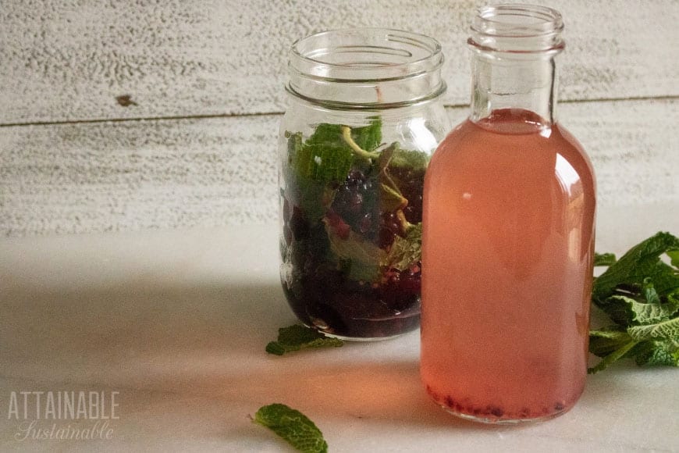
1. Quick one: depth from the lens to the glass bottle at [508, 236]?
54.2 centimetres
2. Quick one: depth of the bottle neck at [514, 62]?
54.6 centimetres
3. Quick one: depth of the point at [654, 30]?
77.0 centimetres
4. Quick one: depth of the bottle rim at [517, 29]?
53.8 centimetres
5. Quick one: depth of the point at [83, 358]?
63.3 centimetres
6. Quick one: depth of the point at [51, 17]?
72.6 centimetres
